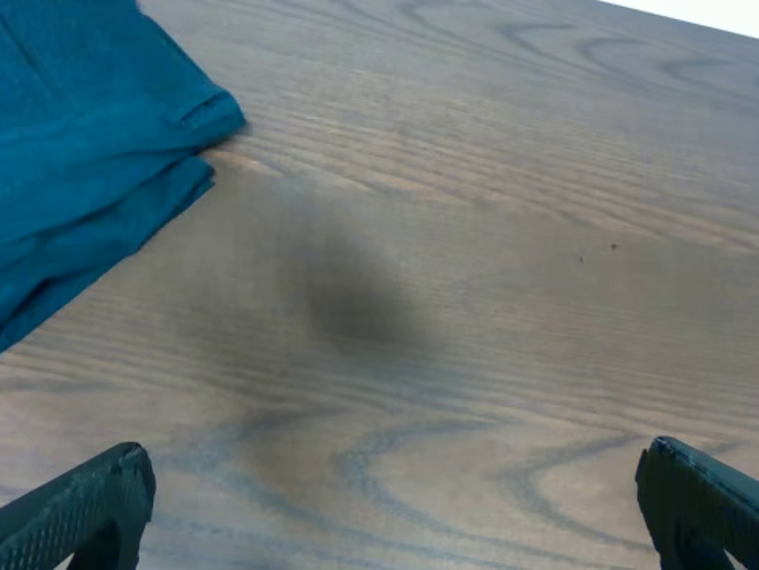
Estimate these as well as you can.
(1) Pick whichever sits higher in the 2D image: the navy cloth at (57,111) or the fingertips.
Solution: the navy cloth at (57,111)
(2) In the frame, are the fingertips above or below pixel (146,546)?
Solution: above
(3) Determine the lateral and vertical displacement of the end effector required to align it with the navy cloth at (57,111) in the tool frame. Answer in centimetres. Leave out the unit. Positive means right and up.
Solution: (-24, 2)
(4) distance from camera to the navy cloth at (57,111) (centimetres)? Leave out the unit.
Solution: 36
